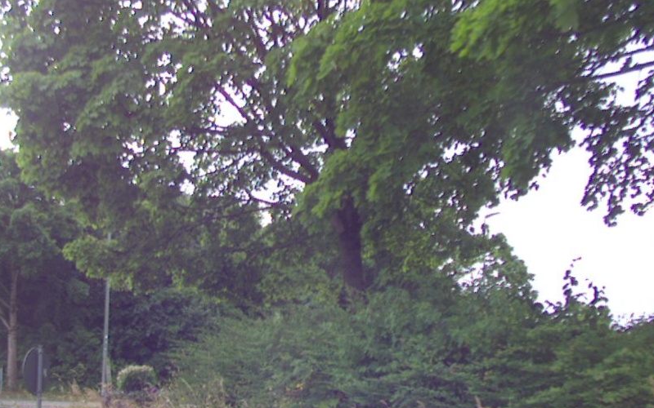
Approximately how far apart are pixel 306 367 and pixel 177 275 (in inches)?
308

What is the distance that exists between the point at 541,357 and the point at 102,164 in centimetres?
537

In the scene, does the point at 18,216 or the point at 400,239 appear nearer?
the point at 400,239

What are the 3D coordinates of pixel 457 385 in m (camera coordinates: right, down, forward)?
(0.87, 1.19, 5.61)

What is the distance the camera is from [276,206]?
12.8m

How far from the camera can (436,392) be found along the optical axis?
5630 mm

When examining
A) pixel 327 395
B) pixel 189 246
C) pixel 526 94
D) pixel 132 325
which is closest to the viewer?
pixel 526 94

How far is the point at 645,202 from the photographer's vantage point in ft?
29.3

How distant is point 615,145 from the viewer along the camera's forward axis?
9.29 m

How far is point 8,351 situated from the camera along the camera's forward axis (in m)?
27.9

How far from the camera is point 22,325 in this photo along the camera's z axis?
33047 millimetres

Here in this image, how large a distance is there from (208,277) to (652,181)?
792 centimetres

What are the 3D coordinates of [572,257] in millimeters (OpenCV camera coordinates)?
(1852, 423, 6644)

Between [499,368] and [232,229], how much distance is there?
990cm

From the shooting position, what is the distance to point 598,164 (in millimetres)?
9405

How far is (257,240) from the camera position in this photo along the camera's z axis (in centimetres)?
1419

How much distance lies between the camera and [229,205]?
15371mm

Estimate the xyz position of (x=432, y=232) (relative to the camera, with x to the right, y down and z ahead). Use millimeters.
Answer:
(1728, 482, 14164)

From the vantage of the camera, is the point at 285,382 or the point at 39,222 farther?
the point at 39,222

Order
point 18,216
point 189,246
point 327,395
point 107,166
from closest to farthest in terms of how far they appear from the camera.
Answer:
point 327,395
point 107,166
point 189,246
point 18,216

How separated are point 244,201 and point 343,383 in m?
7.87

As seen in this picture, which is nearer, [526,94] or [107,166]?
[526,94]

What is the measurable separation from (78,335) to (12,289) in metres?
7.02
